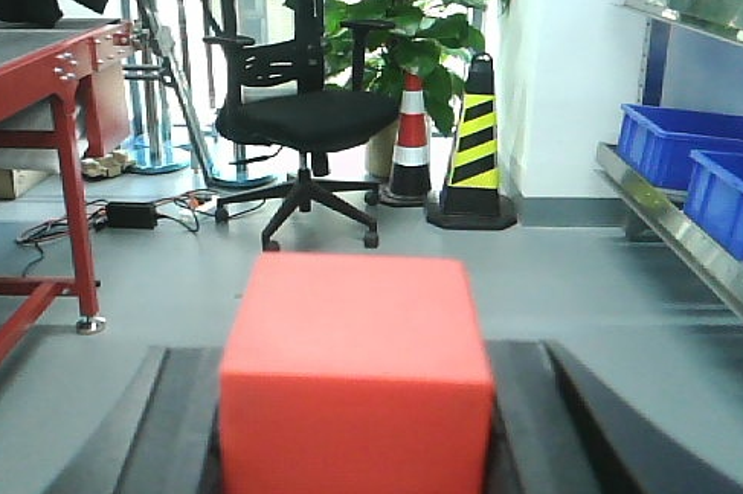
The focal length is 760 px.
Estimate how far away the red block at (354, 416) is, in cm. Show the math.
Real size: about 3.0 cm
Opposite edges: (220, 411), (488, 421)
Size in the image = sqrt((488 - 220)^2 + (421 - 411)^2) = 268 px
Distance = focal length * real size / size in the image = 760 * 3.0 / 268 = 8.5 cm
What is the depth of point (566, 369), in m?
0.096
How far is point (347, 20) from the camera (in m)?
2.712
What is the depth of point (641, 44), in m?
2.478
